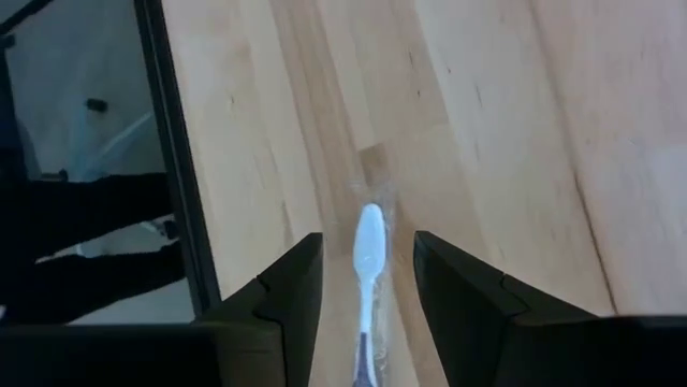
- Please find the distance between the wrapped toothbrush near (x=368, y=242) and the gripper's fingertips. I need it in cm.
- 4.5 cm
